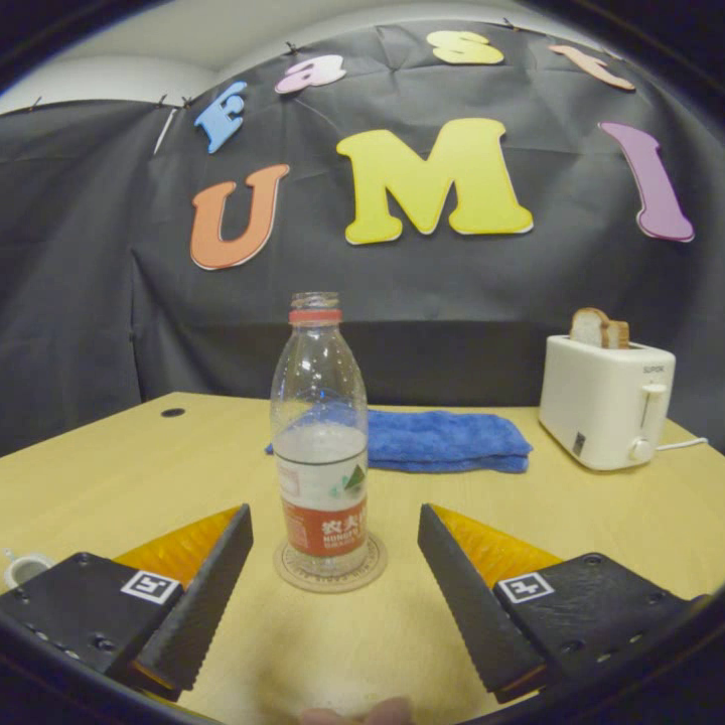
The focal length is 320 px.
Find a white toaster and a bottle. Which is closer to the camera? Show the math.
White toaster: at (606, 386), depth ≈ 26.8 cm
Bottle: at (316, 396), depth ≈ 17.3 cm
Depths: 17.3 < 26.8
Closer: bottle
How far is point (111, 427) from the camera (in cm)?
54.7
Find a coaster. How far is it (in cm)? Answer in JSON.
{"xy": [329, 585], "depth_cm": 19.4}
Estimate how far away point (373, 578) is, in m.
0.202
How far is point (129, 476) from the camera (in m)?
0.358
